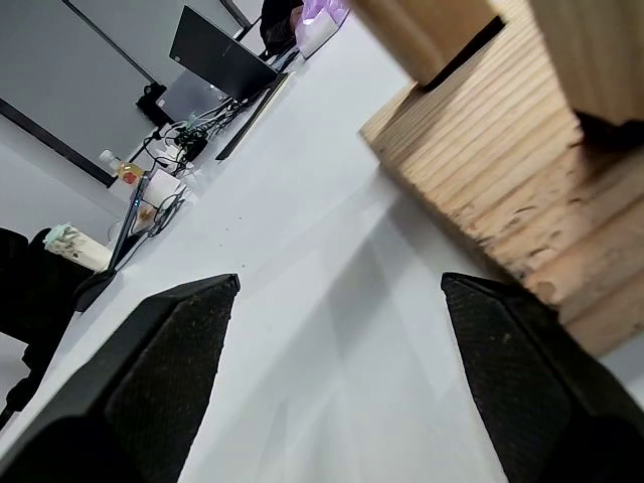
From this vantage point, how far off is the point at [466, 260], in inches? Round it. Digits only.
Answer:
4
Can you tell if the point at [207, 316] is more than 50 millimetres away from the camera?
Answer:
Yes
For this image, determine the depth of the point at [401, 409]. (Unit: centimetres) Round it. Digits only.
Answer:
9
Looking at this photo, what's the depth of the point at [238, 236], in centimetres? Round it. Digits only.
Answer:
28
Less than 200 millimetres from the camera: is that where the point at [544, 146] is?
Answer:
Yes
